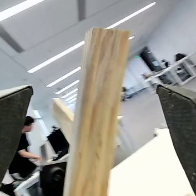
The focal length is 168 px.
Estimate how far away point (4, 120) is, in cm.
7.1
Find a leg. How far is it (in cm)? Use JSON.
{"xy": [98, 117], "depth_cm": 9.1}
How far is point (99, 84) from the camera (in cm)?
9.3
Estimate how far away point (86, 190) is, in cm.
9.6
